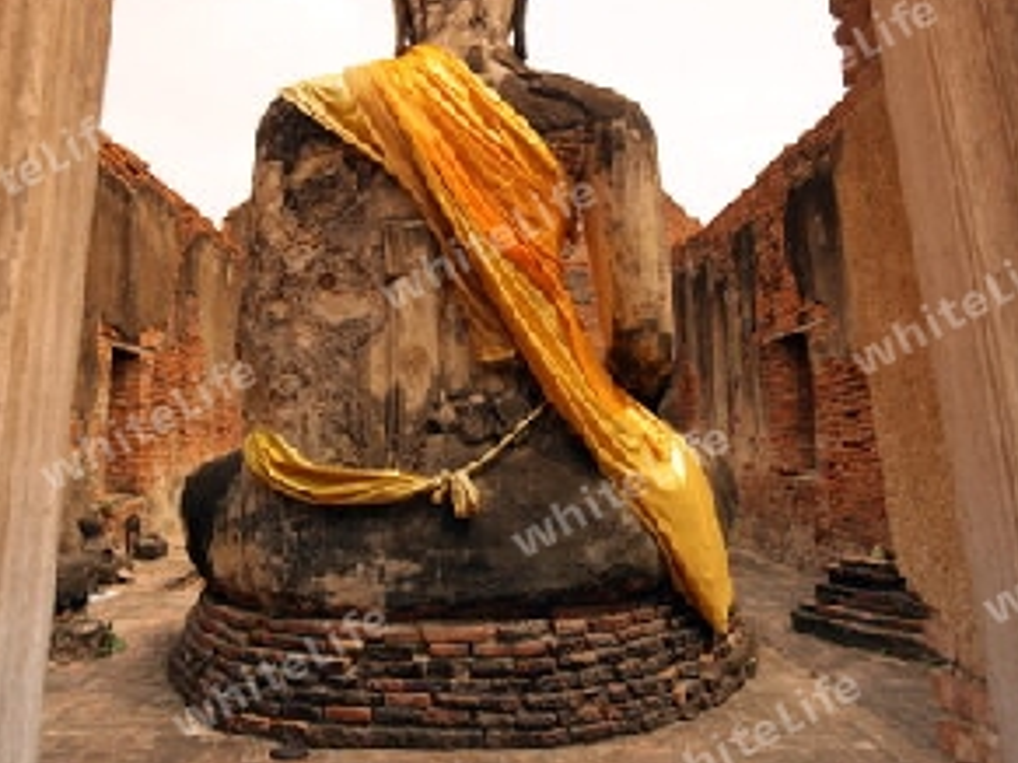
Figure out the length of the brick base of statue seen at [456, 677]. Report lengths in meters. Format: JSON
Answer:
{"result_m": 1.84}
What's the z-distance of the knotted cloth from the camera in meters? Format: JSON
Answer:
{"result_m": 3.43}
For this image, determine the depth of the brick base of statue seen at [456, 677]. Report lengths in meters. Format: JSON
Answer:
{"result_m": 3.19}
